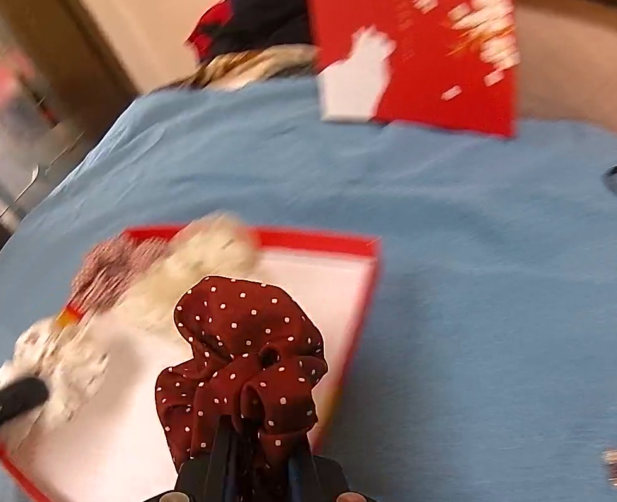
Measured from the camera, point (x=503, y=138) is 14.6 in away.
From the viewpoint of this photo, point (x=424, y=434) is 7.6 in away.
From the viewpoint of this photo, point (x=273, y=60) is 22.7 in away.
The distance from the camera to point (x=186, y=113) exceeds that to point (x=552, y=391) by 15.8 in.
